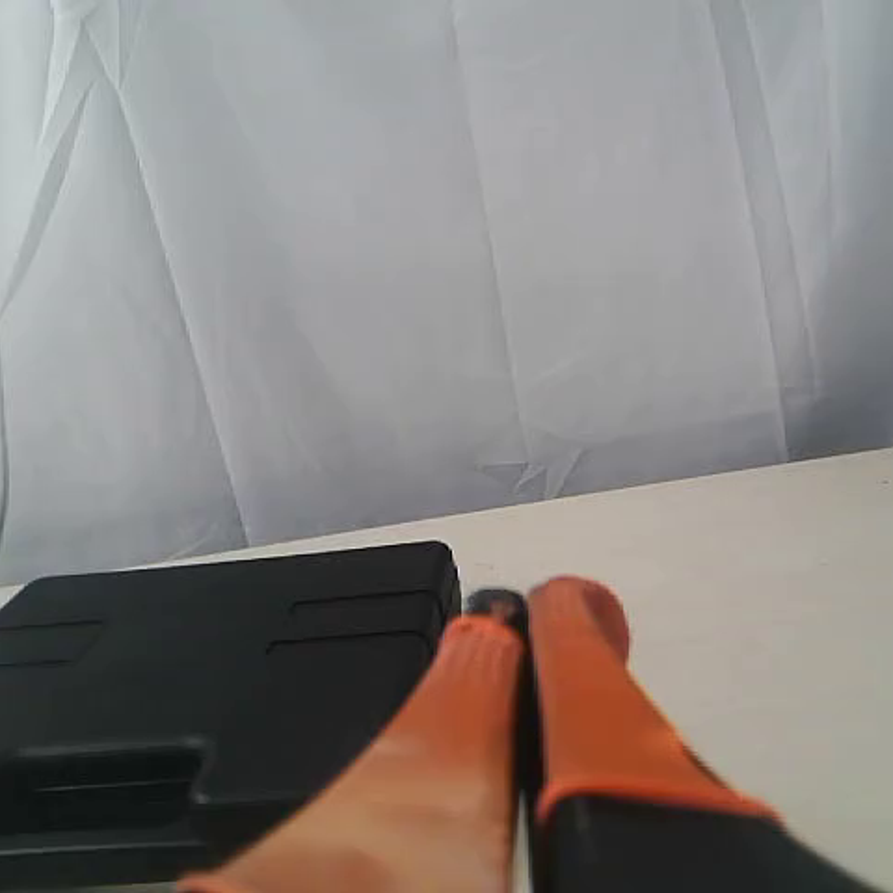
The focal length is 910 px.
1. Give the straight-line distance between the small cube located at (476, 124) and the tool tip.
There isn't a small cube in this view.
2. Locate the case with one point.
(183, 698)
